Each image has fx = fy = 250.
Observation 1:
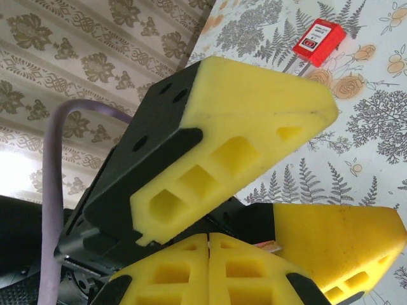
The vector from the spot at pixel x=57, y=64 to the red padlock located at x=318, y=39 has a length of 0.501 metres.
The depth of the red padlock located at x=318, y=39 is 0.285 metres.
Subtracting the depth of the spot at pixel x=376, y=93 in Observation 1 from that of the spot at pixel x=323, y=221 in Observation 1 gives -0.117 metres.
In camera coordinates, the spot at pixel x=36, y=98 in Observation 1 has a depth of 0.512 metres.
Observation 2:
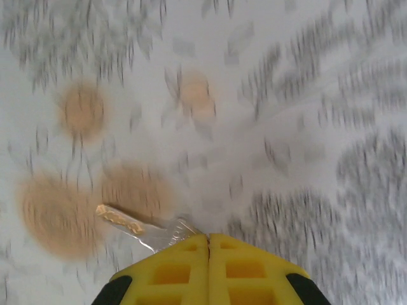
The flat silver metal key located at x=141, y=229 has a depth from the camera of 0.108 metres.
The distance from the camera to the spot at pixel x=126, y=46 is 0.084 metres.
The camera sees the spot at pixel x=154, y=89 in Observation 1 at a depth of 0.092 metres.
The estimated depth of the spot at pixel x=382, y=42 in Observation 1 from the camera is 0.248 metres.
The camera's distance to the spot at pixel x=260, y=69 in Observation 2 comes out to 0.078 metres.
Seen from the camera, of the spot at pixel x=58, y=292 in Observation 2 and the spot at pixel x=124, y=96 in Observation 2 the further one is the spot at pixel x=58, y=292 in Observation 2.
